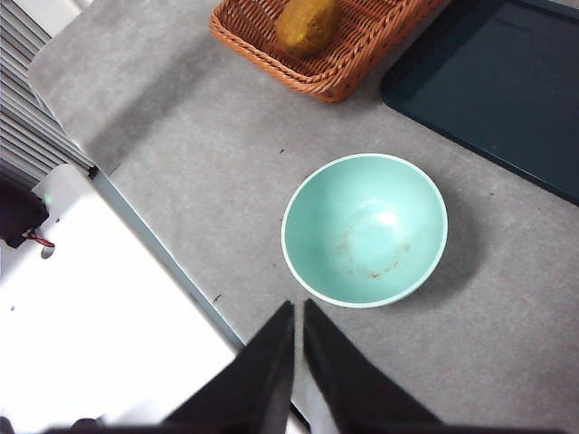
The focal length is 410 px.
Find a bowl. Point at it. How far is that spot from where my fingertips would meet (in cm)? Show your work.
Where the fingertips would meet: at (299, 313), depth ≈ 12.3 cm
Bowl: at (365, 231), depth ≈ 34.7 cm
Ahead = object depth - fingertip depth = 34.7 - 12.3 = 22.4 cm
Right of the fingertips ≈ 5.7 cm
Down from the fingertips ≈ -1.6 cm
Straight-line distance = sqrt(ahead^2 + right^2 + down^2) = sqrt(22.4^2 + 5.7^2 + (-1.6)^2) = 23.2 cm
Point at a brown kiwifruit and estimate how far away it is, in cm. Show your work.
Pixel: (307, 24)
Opposite edges: (275, 29), (336, 29)
Apparent size = 336 - 275 = 61 px
Actual size ≈ 6.5 cm
Distance from the camera = focal length * actual size / apparent size = 410 * 6.5 / 61 = 43.7 cm
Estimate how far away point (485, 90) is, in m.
0.363
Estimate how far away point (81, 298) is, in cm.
42.1
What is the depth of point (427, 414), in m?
0.069
